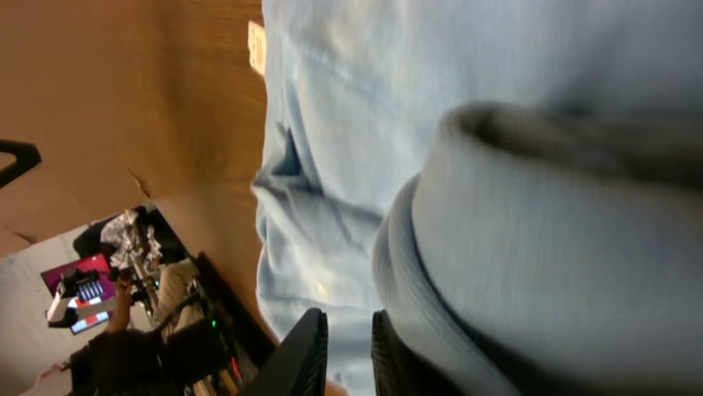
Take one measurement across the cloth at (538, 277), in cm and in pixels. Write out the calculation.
True size ~ 5.1 cm
Endpoints: (538, 113), (538, 366)
Apparent size = 366 - 113 = 253 px
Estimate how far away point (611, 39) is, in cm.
7.2
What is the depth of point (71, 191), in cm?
75.8
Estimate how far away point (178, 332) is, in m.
0.404
